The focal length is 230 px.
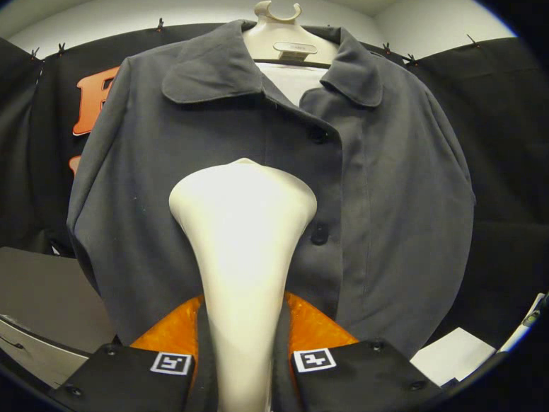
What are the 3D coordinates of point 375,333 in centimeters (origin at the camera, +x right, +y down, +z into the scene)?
(11.8, 16.2, 20.3)

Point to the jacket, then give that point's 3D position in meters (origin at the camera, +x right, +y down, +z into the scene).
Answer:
(294, 157), at (0.018, -0.046, 0.190)

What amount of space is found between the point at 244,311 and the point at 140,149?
17.2 centimetres

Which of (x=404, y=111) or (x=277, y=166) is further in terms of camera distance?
(x=404, y=111)

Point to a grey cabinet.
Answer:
[25,302]

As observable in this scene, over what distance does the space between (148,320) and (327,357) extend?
181mm

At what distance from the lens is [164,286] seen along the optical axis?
6.90 inches

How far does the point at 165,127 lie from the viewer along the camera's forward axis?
178 mm

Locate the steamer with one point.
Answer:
(243,267)

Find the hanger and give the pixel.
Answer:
[289,41]

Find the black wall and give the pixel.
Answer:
(500,119)

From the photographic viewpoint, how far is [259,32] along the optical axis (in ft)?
0.702

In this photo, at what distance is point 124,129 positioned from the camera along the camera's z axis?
17.6cm

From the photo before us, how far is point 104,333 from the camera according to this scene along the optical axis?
0.607ft

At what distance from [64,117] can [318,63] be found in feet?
3.548

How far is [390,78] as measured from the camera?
226mm

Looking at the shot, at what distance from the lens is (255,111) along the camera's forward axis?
186 mm

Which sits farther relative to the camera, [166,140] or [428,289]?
[428,289]

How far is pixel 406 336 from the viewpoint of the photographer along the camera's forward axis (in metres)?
0.206

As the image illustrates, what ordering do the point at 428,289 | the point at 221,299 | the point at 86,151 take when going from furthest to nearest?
1. the point at 428,289
2. the point at 86,151
3. the point at 221,299

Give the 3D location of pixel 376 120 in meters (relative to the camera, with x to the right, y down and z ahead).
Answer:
(0.110, -0.100, 0.211)

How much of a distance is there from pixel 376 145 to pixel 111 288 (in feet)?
0.961
